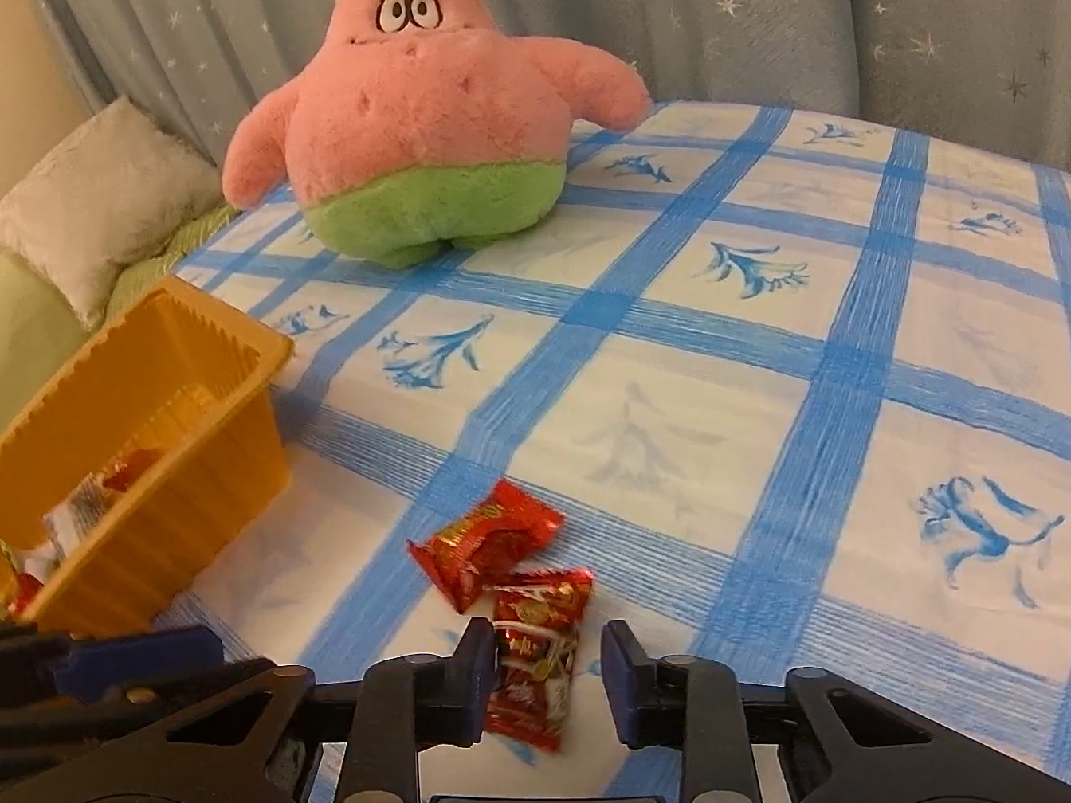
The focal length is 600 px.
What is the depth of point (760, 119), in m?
0.390
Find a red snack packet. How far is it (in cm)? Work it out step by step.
Position in the image: (479, 550)
Edges: (432, 580), (533, 498)
Span in pixels = √((533 - 432)² + (580 - 498)²) = 130 px
True span ≈ 4.3 cm
Depth = focal length · true span / span in pixels = 600 · 4.3 / 130 = 19.8 cm
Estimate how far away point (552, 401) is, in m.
0.235
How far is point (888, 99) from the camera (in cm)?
39.2
